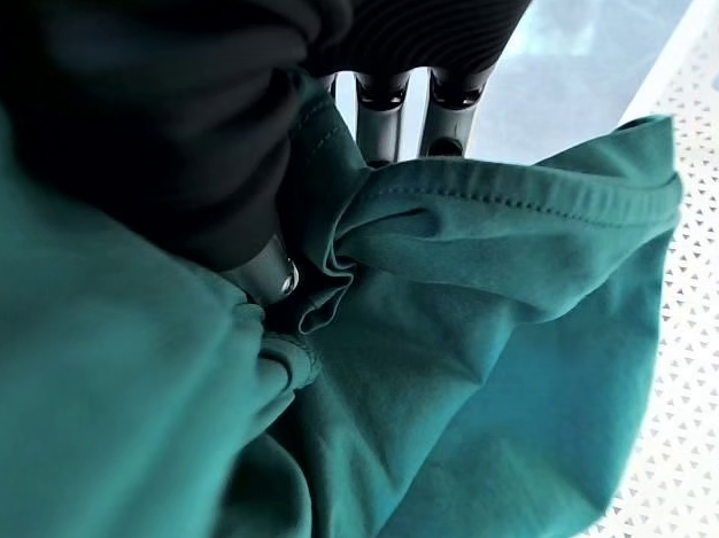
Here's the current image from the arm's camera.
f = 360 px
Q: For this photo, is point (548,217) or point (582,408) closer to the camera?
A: point (548,217)
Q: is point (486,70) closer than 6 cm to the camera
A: nope
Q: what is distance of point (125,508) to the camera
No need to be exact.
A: 5 cm
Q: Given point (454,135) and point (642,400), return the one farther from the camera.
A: point (642,400)
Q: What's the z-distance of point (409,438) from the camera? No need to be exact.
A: 10 cm
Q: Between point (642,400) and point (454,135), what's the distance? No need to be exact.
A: 13 cm
